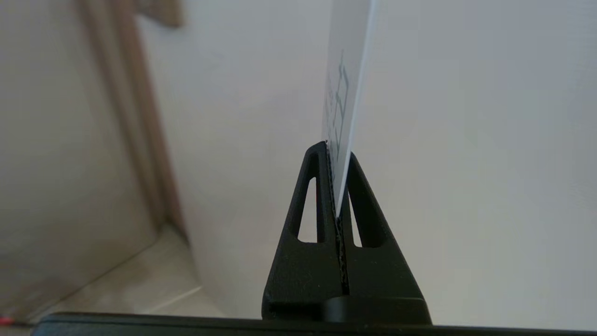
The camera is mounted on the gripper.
Question: How much distance separates the camera from the point at column 211, row 245?
Answer: ~72.5 cm

Question: Estimate the real-world distance between the point at column 448, row 59 and the point at column 137, row 276.
Answer: ~112.4 cm

Question: what is distance of the point at column 433, row 262 to the camera
Answer: ~30.2 cm

Question: What's the camera depth reading for the point at column 378, row 80?
Answer: ~24.2 cm

